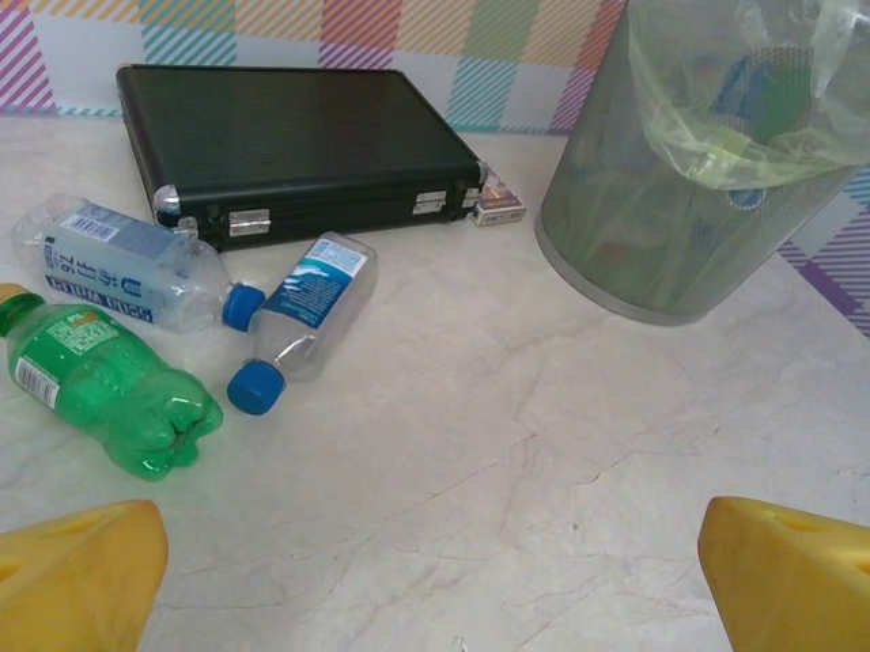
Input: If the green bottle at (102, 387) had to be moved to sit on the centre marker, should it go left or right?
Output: Right.
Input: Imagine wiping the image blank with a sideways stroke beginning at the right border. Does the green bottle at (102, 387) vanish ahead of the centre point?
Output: No.
